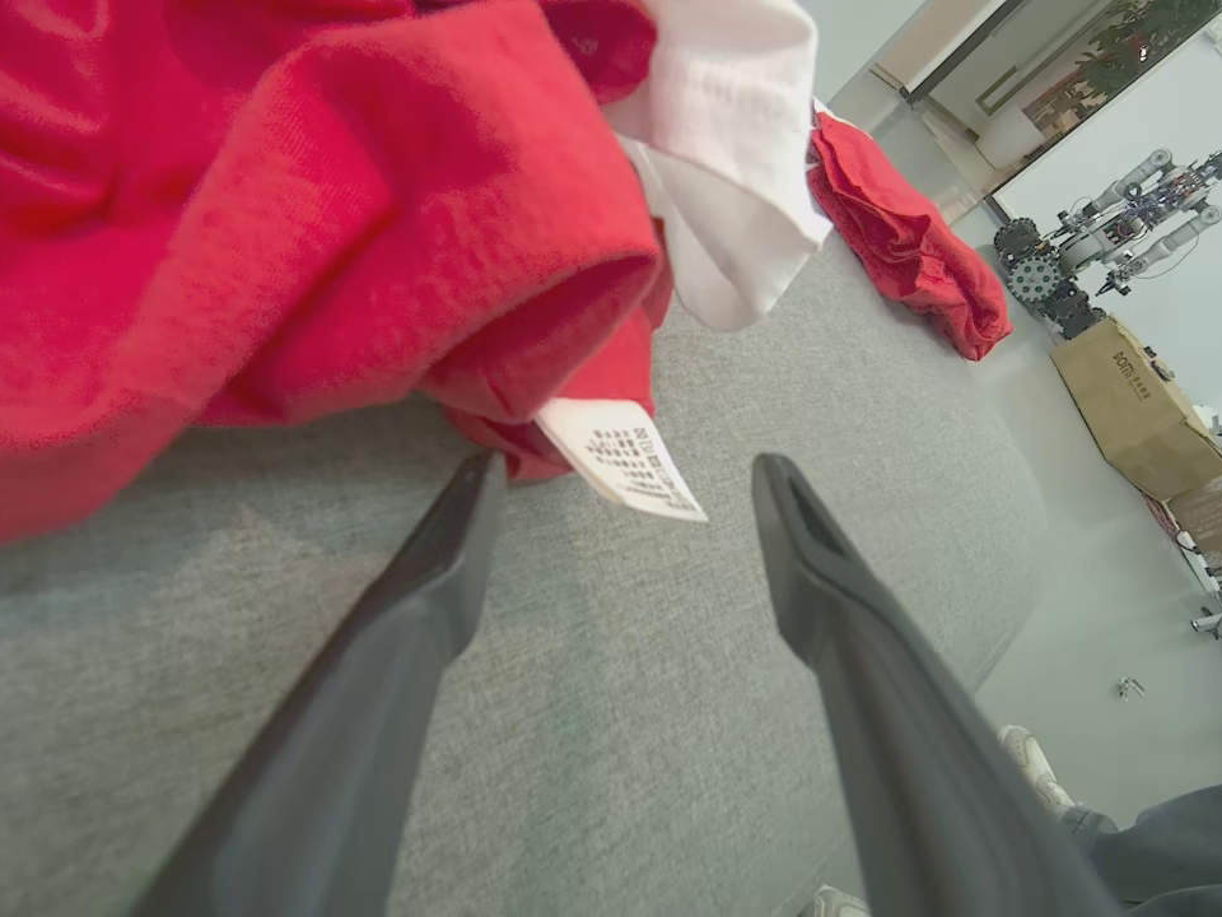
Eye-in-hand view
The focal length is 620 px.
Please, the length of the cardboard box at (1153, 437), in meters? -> 0.651 meters
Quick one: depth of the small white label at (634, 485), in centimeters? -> 10.6 centimeters
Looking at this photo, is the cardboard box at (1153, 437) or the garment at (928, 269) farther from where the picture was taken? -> The cardboard box
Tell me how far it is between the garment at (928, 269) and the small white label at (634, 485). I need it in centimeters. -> 31.6 centimeters
